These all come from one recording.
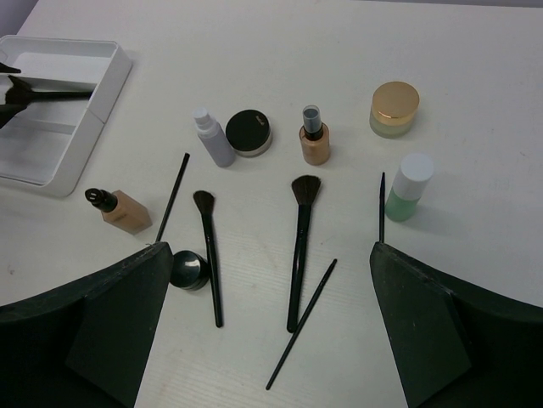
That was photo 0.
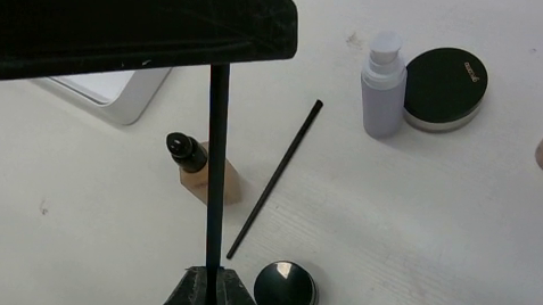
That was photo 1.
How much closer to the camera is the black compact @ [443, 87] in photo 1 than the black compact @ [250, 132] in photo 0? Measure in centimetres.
11.2 centimeters
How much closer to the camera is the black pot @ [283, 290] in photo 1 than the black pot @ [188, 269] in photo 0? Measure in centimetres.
6.1 centimeters
